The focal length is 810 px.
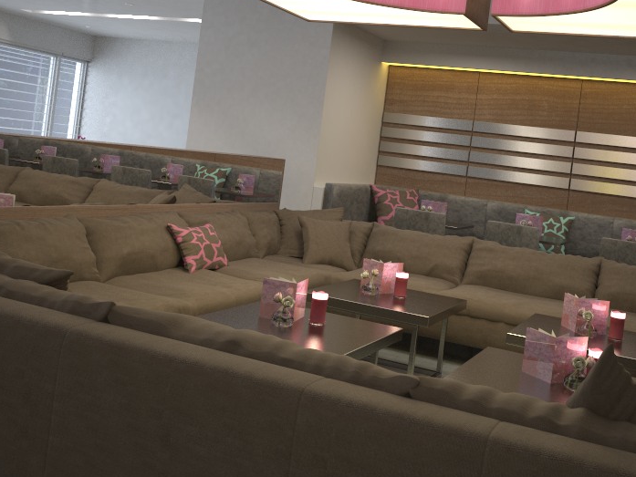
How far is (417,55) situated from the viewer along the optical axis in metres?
7.12

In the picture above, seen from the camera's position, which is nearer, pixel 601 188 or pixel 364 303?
pixel 364 303

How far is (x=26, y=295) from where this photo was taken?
2.18 m

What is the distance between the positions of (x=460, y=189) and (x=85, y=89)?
8088mm

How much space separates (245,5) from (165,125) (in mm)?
6158

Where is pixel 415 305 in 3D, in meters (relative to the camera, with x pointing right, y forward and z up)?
(0.48, 3.96, -0.32)

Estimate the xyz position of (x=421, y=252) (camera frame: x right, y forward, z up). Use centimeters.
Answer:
(65, 512, -8)

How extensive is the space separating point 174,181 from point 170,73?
8.14m

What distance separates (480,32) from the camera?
6.15 metres

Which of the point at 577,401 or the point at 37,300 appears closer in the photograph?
the point at 577,401

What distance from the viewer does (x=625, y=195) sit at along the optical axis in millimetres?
6578

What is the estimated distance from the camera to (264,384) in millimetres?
1721

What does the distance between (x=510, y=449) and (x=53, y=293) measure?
1270 millimetres

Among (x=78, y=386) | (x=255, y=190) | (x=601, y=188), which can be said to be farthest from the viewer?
(x=601, y=188)

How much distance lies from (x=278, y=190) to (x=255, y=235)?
0.87 metres

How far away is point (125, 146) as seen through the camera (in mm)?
4310

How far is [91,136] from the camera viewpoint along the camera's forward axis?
518 inches

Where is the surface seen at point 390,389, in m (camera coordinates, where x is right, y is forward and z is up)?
(0.15, 1.73, -0.31)

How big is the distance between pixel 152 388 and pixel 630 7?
2.73 meters

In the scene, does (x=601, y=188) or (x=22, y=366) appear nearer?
(x=22, y=366)

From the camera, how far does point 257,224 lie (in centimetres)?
515

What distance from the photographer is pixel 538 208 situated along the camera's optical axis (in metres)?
6.76

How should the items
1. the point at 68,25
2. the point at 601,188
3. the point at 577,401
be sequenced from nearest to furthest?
the point at 577,401 → the point at 601,188 → the point at 68,25
